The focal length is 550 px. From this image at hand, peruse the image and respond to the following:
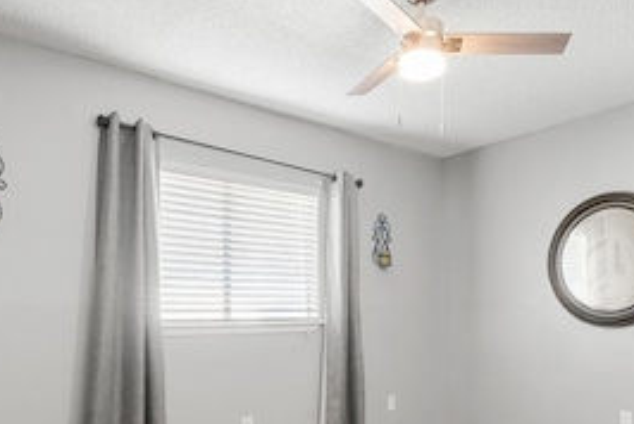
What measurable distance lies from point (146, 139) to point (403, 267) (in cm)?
208

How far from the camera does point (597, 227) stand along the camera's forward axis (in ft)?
11.2

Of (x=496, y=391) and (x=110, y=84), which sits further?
(x=496, y=391)

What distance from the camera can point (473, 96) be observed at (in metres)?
3.41

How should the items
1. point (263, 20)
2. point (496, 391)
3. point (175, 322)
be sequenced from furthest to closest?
point (496, 391), point (175, 322), point (263, 20)

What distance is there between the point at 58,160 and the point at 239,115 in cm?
110

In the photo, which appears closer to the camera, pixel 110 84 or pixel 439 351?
pixel 110 84

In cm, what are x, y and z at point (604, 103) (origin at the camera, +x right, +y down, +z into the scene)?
(183, -65, 345)

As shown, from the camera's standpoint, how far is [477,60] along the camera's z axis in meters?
2.96

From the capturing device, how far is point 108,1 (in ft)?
8.67

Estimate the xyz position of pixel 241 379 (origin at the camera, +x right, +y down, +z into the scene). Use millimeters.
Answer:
(-438, 1067, 3376)

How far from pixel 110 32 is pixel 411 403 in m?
3.11

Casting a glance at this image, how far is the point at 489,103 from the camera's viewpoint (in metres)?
3.51

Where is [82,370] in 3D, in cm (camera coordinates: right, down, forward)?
(-116, 84, 287)

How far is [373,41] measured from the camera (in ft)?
9.29

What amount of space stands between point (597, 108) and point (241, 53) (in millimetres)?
2225

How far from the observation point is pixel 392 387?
405 cm

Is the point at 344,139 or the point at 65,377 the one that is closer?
the point at 65,377

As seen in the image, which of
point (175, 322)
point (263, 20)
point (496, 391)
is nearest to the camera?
point (263, 20)

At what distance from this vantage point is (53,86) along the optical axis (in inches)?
121

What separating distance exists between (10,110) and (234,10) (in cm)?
119

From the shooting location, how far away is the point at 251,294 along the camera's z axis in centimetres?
354

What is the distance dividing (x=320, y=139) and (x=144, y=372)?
6.40 feet
